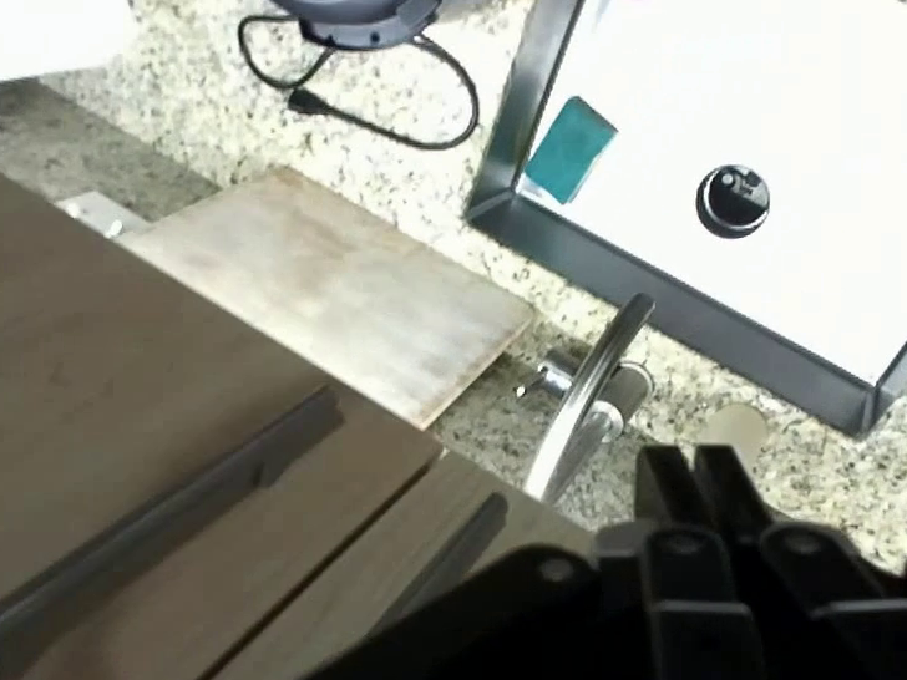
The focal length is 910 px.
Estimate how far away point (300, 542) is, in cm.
38.2
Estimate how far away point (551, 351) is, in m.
1.059
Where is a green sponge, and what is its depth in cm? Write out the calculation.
Position in the image: (579, 133)
Edge pixels: (543, 189), (595, 111)
Size in pixels = sqrt((595 - 543)^2 + (189 - 111)^2) = 94 px
True size: about 11.1 cm
Distance = focal length * true size / size in pixels = 910 * 11.1 / 94 = 107.5 cm
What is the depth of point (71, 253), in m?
0.471
